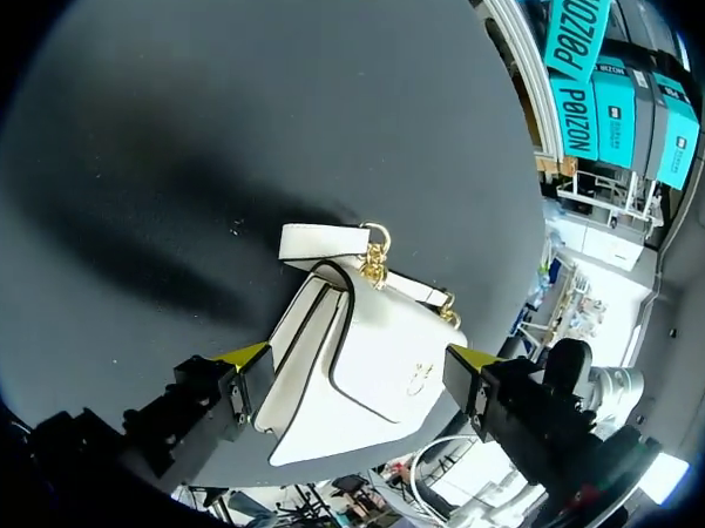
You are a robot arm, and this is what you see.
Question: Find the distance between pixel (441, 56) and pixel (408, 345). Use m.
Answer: 0.267 m

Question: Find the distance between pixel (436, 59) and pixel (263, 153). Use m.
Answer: 0.192 m

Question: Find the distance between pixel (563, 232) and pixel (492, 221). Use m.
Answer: 3.961 m

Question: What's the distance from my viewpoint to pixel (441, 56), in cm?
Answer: 16.9 cm

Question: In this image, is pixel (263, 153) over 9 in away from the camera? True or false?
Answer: False

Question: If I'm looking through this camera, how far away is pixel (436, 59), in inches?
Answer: 6.6 in

